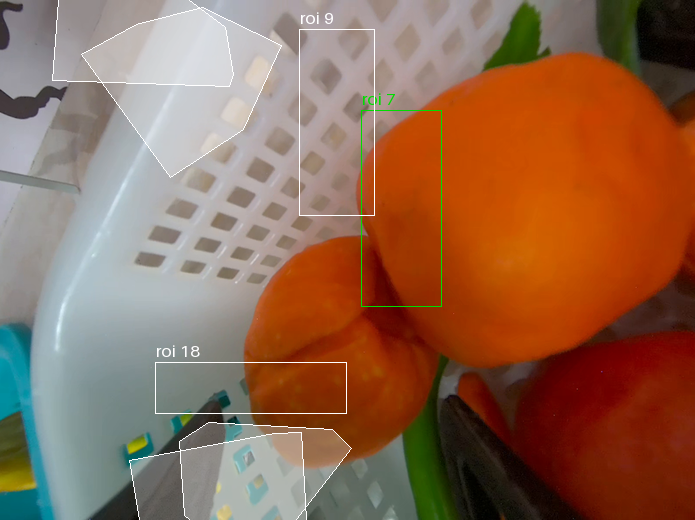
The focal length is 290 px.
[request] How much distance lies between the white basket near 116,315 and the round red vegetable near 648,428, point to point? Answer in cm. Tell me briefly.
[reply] My estimate is 13.8 cm.
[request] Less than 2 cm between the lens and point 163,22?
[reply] Nope
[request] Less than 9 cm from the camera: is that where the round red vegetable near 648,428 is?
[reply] Yep
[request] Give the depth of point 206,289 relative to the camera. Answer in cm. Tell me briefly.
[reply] Around 10.8 cm.
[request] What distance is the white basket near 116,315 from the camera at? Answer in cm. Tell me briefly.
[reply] Roughly 9.2 cm from the viewpoint.
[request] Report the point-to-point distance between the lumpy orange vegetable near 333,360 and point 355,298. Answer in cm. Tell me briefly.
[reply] Somewhere around 1.7 cm.
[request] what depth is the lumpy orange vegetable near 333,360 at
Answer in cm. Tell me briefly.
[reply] About 7.9 cm.
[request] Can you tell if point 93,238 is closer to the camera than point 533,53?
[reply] Yep
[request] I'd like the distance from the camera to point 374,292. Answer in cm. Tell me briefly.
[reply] Somewhere near 9.0 cm.
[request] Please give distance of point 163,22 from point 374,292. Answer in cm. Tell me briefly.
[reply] approx 8.1 cm
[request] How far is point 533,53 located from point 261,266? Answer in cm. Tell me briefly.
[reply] Roughly 11.9 cm.
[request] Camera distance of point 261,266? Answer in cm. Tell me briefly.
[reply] 11.7 cm, roughly.
